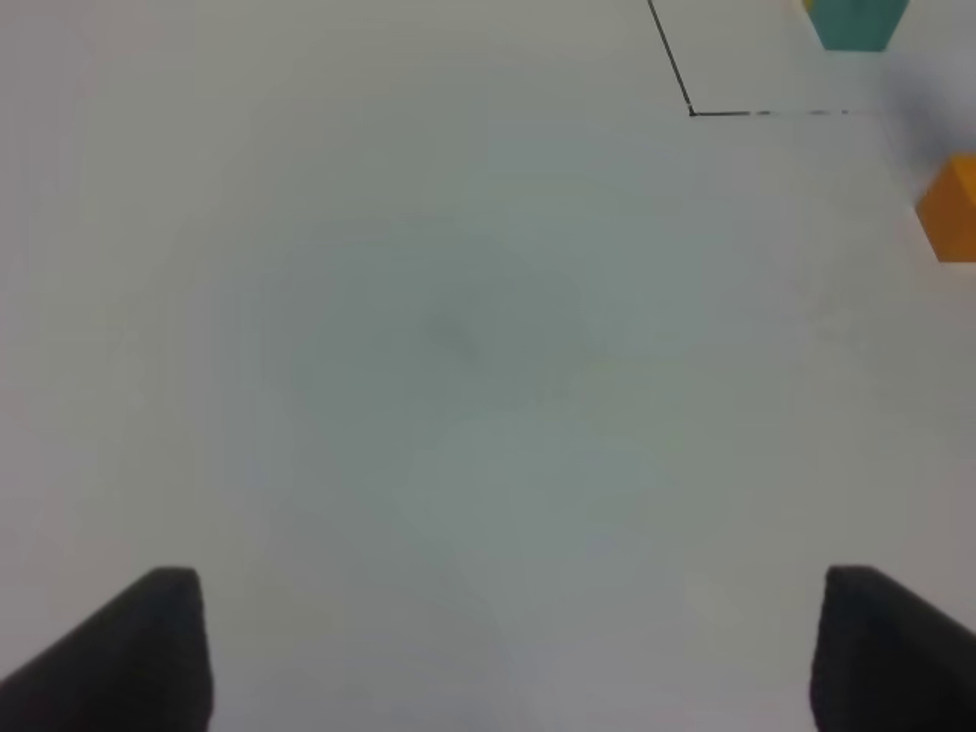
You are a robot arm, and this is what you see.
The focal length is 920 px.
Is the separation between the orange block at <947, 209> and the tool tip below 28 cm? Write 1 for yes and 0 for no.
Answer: 0
